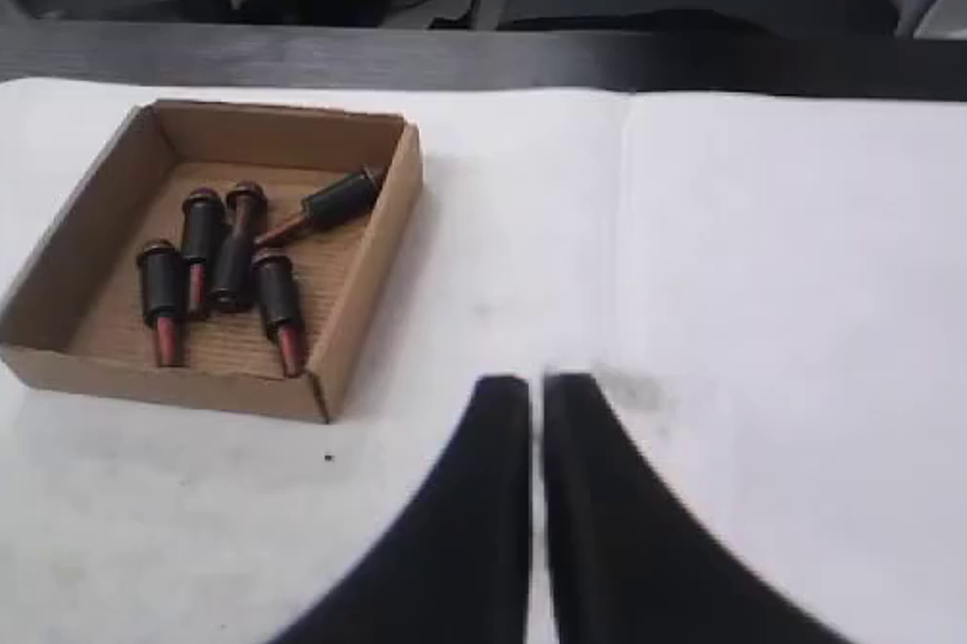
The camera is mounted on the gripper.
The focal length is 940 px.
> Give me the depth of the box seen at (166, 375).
15.6 inches
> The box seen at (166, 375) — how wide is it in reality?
6.3 inches
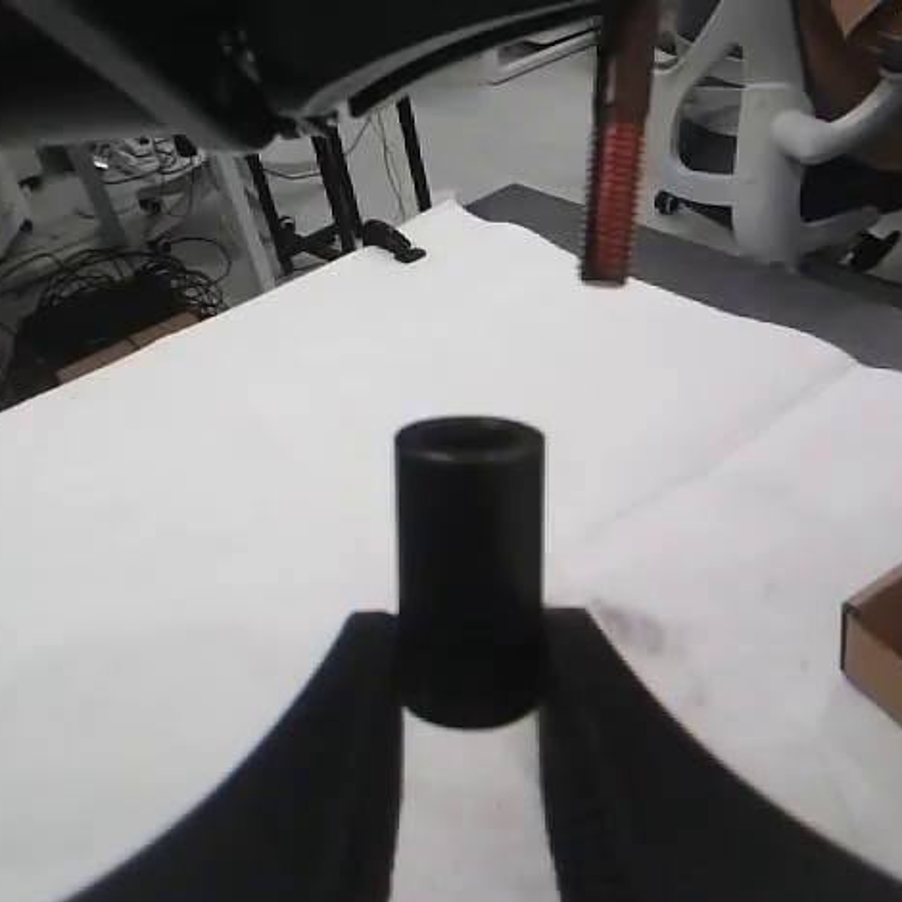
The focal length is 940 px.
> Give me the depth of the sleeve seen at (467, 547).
4.2 inches
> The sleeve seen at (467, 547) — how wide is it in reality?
0.7 inches
